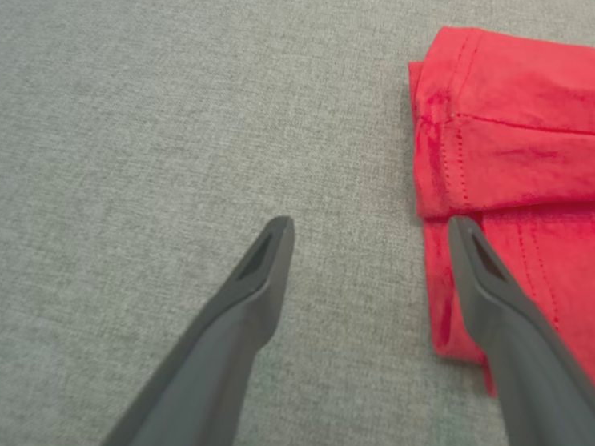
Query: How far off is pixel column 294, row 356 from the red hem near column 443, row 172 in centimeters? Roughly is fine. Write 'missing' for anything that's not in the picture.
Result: Roughly 7 cm
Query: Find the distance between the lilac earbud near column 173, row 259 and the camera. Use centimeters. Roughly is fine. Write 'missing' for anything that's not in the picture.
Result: missing
